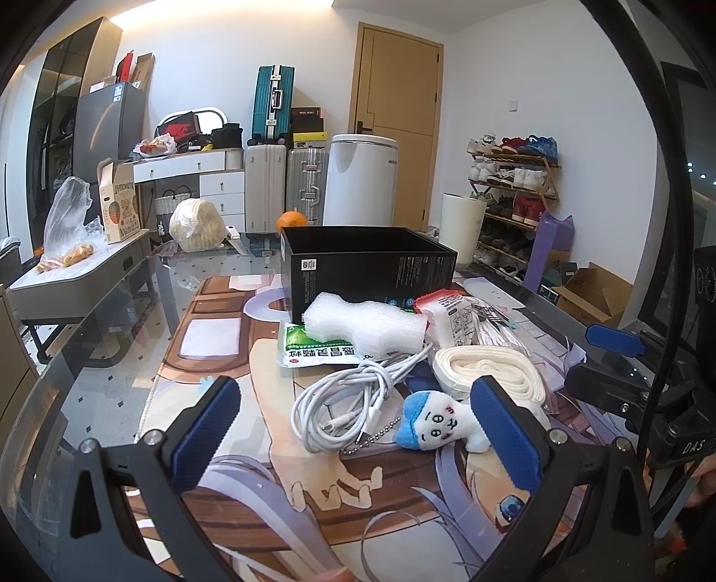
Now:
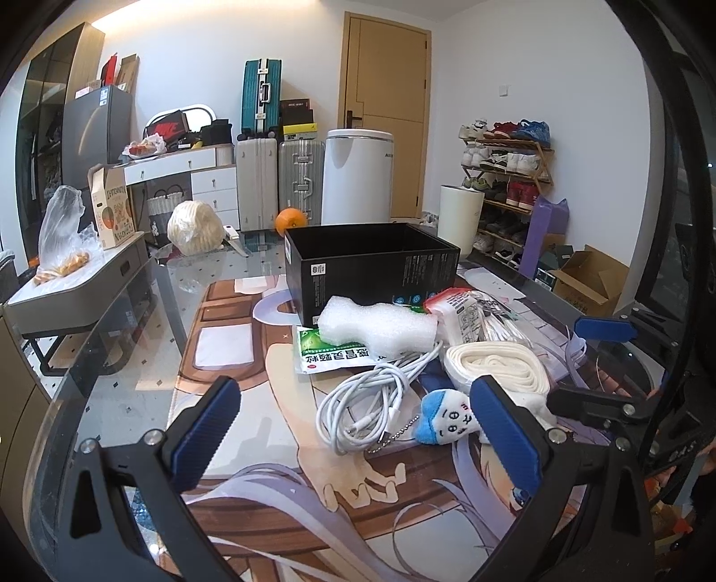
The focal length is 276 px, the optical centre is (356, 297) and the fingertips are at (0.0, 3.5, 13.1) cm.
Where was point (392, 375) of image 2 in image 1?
[376, 374]
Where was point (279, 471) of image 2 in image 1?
[249, 464]
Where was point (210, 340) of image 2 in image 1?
[199, 331]
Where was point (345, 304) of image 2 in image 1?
[333, 300]
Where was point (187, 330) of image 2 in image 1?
[180, 323]
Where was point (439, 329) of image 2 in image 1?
[429, 330]
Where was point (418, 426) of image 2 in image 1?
[399, 428]
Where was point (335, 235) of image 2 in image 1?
[331, 235]
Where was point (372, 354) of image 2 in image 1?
[358, 352]
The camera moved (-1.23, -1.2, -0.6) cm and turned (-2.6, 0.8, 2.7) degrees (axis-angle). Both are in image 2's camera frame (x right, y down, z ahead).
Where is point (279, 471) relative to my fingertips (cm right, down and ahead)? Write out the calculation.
Match in image 1: (249, 464)
Lens distortion: too large to triangulate
Estimated depth ~ 13.5 cm
Right of the camera ~ -4.6 cm
Down from the camera ~ 10.3 cm
From the fingertips = (right, down, depth) - fingertips = (-4.6, 10.3, 13.5) - (0.0, 3.5, 13.1) = (-4.6, 6.8, 0.4) cm
If I closed now, would that point be between the fingertips? no
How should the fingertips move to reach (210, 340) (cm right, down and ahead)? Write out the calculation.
Match in image 1: (199, 331)
Lens distortion: too large to triangulate
Estimated depth ~ 23.7 cm
Right of the camera ~ -14.1 cm
Down from the camera ~ 4.2 cm
From the fingertips = (right, down, depth) - fingertips = (-14.1, 4.2, 23.7) - (0.0, 3.5, 13.1) = (-14.1, 0.7, 10.6) cm
If I closed now, would that point be between the fingertips? no
